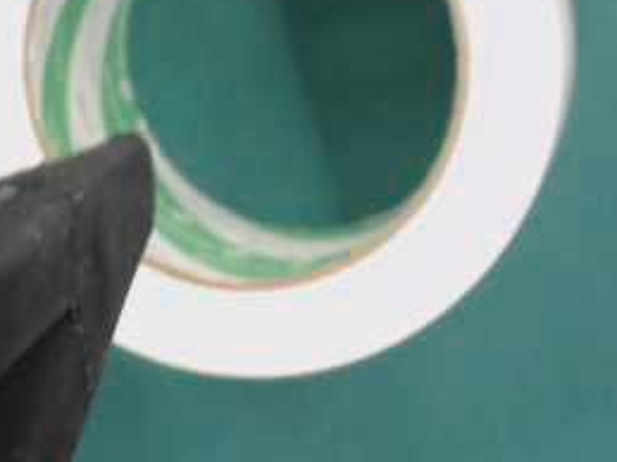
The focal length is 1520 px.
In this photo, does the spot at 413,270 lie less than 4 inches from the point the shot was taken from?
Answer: no
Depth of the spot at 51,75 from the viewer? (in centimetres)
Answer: 28.5 centimetres
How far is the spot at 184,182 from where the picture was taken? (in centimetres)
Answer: 32.7 centimetres
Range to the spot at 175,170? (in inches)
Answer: 12.9 inches
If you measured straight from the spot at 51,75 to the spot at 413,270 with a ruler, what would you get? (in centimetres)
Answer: 7.8 centimetres
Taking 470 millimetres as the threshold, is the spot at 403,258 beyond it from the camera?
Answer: no
